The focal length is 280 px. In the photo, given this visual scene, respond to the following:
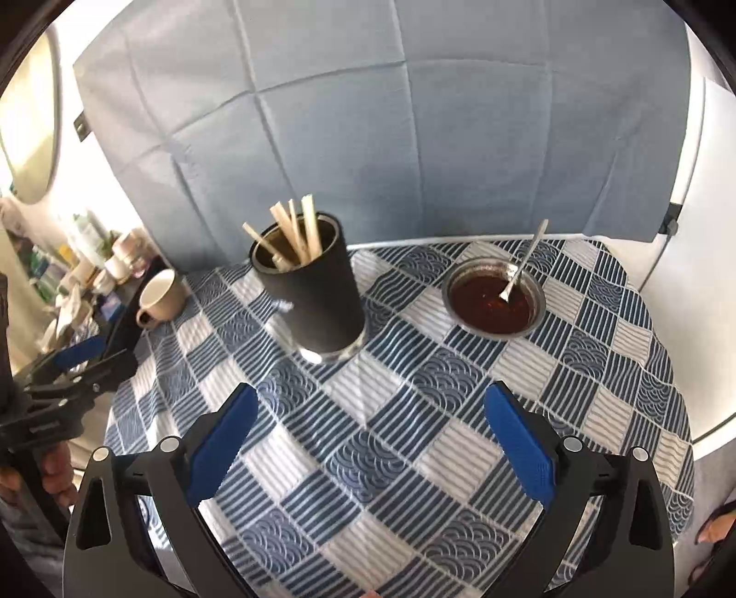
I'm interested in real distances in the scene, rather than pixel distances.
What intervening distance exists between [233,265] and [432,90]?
0.50 m

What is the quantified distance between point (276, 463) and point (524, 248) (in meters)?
0.52

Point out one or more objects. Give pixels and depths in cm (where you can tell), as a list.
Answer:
- metal spoon (525, 262)
- cream mug (161, 294)
- black metal-based holder (313, 294): 28.9 cm

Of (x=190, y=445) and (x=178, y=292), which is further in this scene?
(x=178, y=292)

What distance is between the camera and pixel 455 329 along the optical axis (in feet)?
1.24

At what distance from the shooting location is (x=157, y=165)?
363 millimetres

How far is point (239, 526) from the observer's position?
9.43 inches

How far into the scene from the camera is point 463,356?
1.148 ft

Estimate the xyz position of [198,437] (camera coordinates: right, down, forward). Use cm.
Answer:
(-5.2, 4.0, 6.9)

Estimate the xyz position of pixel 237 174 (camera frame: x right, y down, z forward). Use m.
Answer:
(-0.214, -0.217, 0.394)

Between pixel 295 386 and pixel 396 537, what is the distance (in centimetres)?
23.2

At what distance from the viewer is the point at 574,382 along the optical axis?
0.951ft

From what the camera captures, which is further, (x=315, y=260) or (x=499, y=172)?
(x=499, y=172)

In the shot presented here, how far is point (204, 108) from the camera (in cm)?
29.6

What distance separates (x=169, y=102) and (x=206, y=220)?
0.816 feet

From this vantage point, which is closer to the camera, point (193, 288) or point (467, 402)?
point (467, 402)

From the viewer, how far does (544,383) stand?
301 mm

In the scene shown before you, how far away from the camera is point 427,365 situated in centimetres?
35.2
